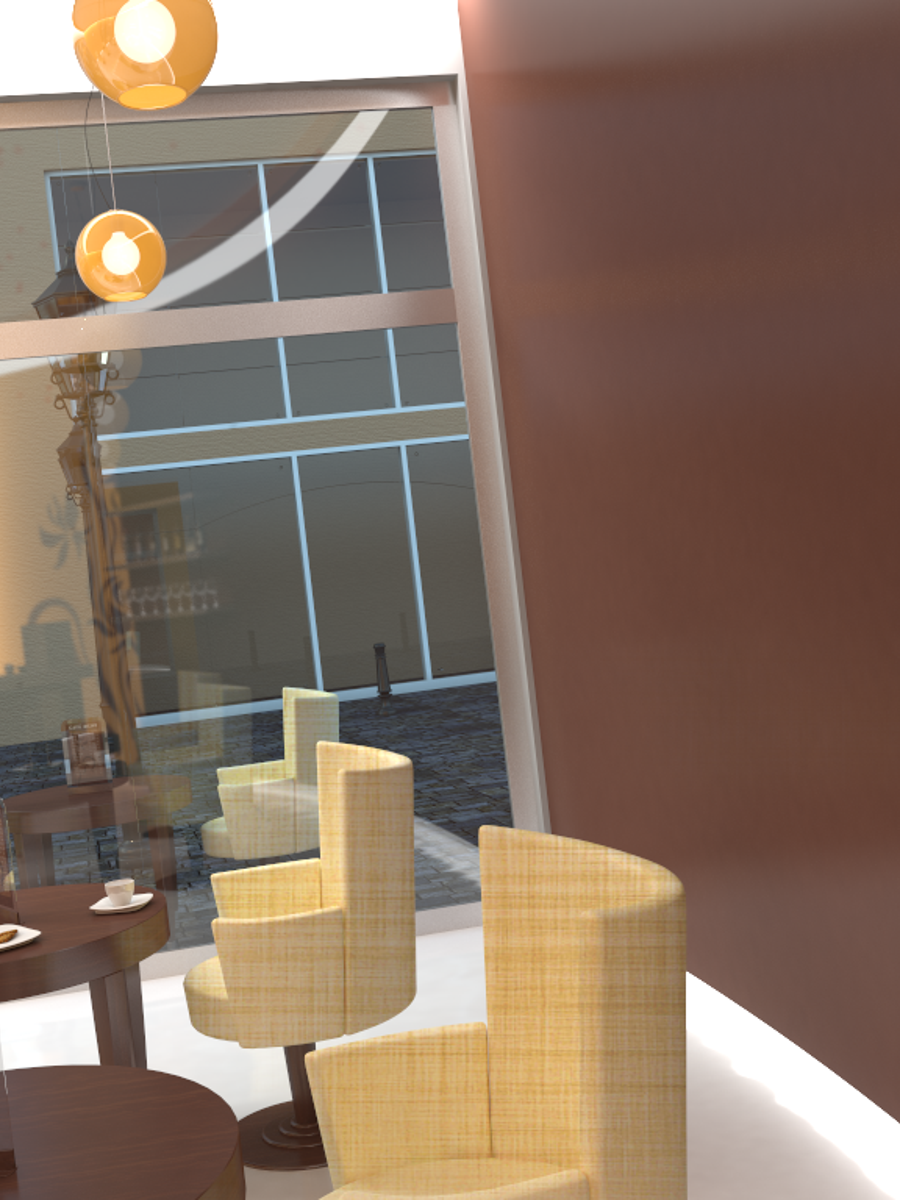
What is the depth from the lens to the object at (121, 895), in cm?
371.3
